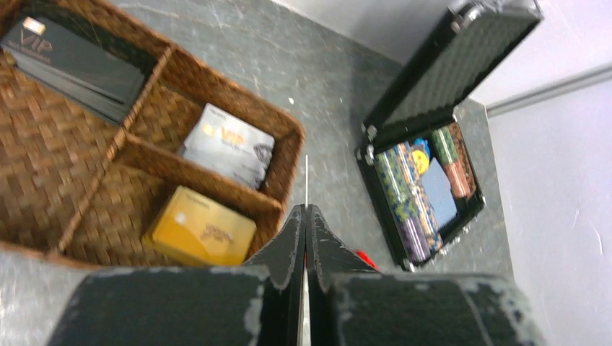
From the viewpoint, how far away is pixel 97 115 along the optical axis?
0.944ft

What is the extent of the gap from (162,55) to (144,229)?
16.5cm

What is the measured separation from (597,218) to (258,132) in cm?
75.4

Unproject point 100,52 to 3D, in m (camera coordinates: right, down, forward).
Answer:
(-0.179, -0.103, 0.263)

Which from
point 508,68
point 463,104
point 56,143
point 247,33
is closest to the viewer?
point 56,143

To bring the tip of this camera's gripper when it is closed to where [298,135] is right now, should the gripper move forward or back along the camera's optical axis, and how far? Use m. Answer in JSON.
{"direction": "forward", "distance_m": 0.188}

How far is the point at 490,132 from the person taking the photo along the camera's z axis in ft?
2.810

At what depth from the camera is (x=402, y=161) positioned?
491mm

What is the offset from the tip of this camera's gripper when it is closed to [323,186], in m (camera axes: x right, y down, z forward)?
(0.020, -0.002, 0.293)

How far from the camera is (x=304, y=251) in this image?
95 mm

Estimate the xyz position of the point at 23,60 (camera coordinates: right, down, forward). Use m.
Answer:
(-0.222, -0.088, 0.239)

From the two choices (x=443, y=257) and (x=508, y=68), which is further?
(x=508, y=68)

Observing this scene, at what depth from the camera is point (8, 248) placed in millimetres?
188

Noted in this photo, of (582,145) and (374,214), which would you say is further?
(582,145)

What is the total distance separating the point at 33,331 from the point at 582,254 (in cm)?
92.1

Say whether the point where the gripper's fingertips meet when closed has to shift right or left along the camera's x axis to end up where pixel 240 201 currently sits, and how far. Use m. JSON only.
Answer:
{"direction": "left", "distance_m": 0.069}

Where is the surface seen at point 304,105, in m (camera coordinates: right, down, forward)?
(-0.009, -0.099, 0.451)

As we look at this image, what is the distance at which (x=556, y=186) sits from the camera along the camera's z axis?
727mm

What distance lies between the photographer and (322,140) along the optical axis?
1.498ft

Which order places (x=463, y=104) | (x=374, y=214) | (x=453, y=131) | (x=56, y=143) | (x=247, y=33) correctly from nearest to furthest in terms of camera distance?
(x=56, y=143), (x=247, y=33), (x=374, y=214), (x=453, y=131), (x=463, y=104)

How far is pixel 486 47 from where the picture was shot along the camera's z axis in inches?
17.16

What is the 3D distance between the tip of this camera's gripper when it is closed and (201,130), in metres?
0.212

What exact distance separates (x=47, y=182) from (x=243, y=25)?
0.942 ft

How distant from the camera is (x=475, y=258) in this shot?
0.656m

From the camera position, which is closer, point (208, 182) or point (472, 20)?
point (208, 182)

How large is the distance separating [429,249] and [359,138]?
8.31 inches

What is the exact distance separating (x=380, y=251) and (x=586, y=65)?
629 millimetres
